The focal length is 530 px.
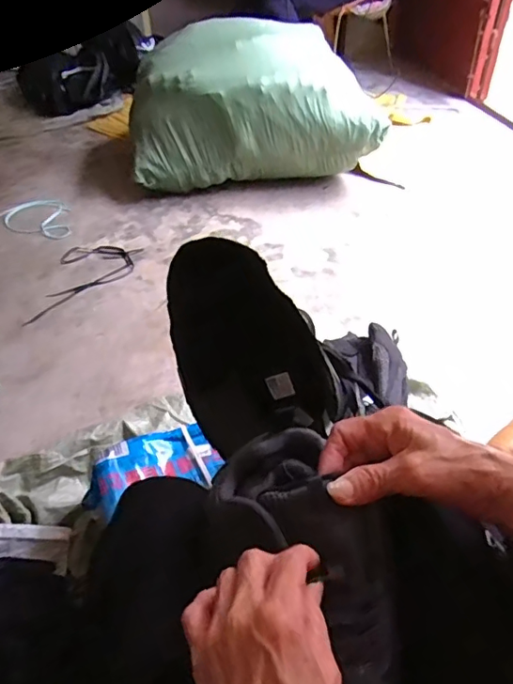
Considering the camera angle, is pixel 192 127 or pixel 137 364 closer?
pixel 137 364

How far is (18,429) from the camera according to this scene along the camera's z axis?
1075 mm

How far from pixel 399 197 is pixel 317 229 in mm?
344

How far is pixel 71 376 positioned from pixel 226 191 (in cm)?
85.8

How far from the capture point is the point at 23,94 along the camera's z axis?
232.6 cm

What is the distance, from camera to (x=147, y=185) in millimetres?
1621

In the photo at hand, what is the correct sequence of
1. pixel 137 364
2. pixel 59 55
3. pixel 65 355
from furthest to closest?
pixel 59 55 → pixel 65 355 → pixel 137 364

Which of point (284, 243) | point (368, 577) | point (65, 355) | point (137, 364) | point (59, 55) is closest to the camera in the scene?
point (368, 577)

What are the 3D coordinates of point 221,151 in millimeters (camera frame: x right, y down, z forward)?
(-106, -572, 1584)

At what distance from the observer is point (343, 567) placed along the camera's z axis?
35.0cm

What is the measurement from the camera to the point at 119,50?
7.529 feet

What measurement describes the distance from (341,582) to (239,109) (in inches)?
55.25

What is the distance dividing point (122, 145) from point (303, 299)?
3.319 ft

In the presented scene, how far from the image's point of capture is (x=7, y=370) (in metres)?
1.198

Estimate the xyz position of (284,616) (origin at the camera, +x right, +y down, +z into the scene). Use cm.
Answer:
(1.4, 14.2, 27.2)

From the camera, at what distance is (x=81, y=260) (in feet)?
4.801

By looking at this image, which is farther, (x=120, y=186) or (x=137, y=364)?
(x=120, y=186)

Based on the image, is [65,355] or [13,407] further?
[65,355]

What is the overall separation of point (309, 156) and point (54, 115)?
1.309 metres

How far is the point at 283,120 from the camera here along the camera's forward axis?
151.6 cm

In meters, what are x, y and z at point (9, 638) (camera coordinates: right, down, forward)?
(-0.329, 0.396, 0.704)

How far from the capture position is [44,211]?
1.647 meters

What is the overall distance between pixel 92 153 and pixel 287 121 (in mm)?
786
